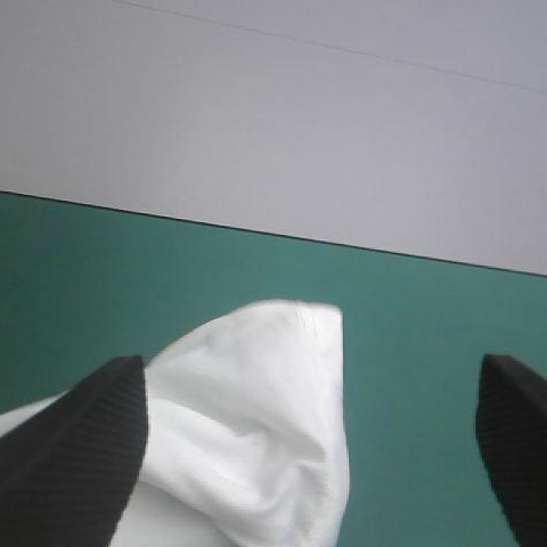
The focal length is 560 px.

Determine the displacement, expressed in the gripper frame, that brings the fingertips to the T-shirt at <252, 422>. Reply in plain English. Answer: I can touch the T-shirt at <252, 422> with my fingertips by moving 1.0 inches left, 4.1 inches down and 4.8 inches forward.
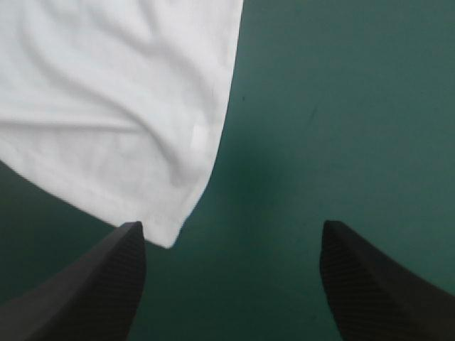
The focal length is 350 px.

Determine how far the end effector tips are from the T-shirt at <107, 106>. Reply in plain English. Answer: From the end effector fingertips to the T-shirt at <107, 106> it is 7.7 inches.
